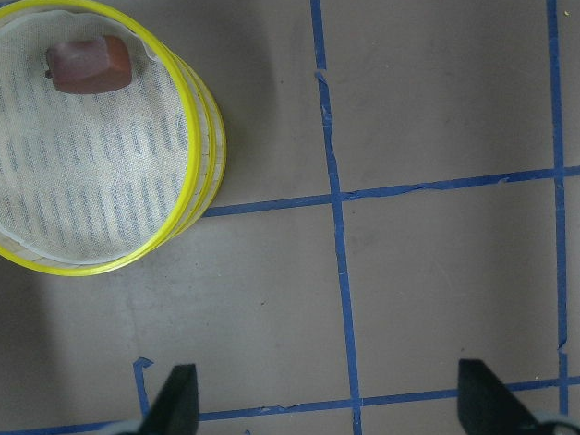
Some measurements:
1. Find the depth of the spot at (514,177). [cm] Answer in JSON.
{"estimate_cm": 44.8}
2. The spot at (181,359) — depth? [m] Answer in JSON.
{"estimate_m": 0.489}
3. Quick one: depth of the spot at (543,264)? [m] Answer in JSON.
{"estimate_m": 0.460}
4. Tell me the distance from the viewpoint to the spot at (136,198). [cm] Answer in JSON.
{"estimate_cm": 37.7}
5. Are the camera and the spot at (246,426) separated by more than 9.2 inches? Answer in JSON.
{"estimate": true}
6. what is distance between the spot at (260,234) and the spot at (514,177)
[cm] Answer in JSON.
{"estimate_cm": 27.4}
